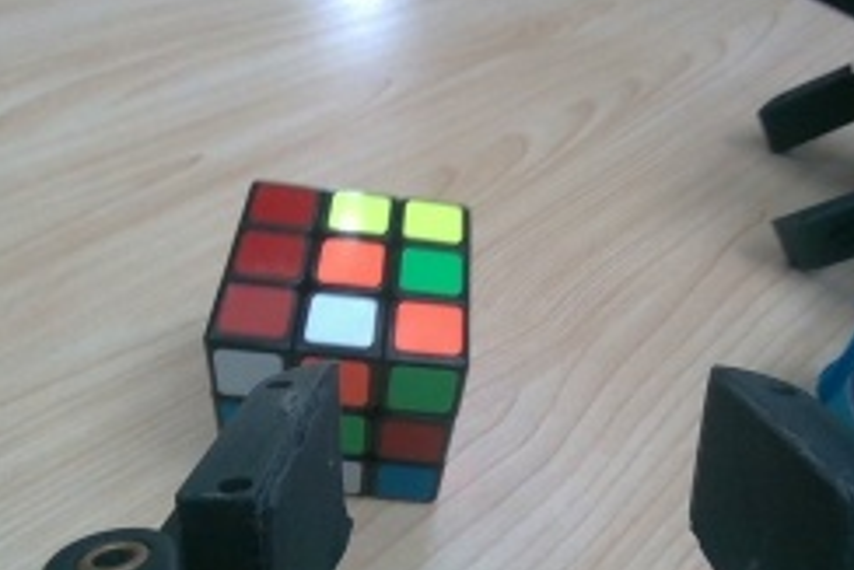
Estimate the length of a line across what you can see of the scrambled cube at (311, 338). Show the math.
Physical span ≈ 5.4 cm
Endpoints: (208, 326), (465, 356)
Span in pixels = √((465 − 208)² + (356 − 326)²) = 259 px
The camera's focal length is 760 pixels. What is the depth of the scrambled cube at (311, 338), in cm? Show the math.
Distance = focal length × physical span ÷ span in pixels = 760 × 5.4 ÷ 259 = 15.8 cm
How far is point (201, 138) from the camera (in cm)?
29.0
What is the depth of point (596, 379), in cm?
24.2
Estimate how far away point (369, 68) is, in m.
0.339
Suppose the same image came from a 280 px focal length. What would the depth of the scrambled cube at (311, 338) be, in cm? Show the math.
Distance = focal length × physical span ÷ span in pixels = 280 × 5.4 ÷ 259 = 5.8 cm
